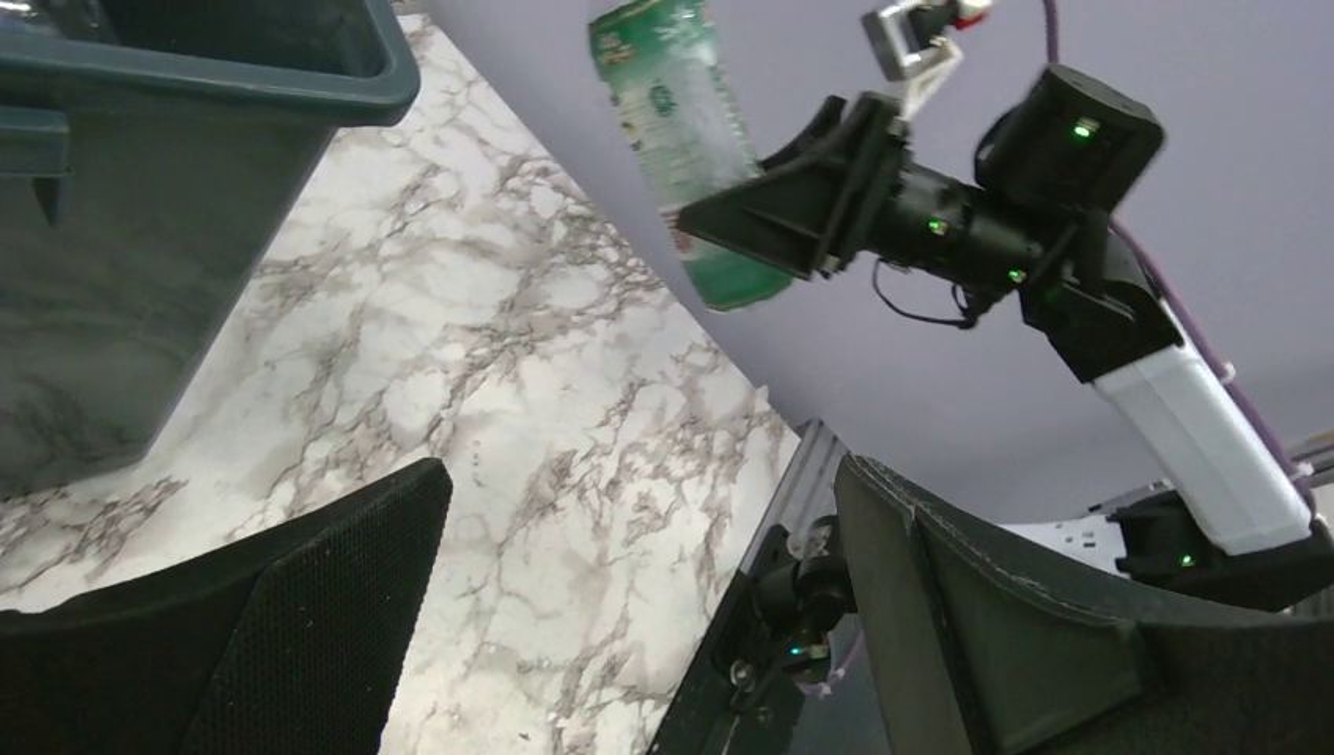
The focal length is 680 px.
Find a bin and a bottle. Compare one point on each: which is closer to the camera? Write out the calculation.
Bin: at (169, 129), depth: about 18.5 cm
Bottle: at (650, 35), depth: about 33.2 cm
Depths: 18.5 < 33.2
Closer to the camera: bin
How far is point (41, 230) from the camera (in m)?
0.197
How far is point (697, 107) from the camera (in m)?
0.352
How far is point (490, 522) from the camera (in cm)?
55.1
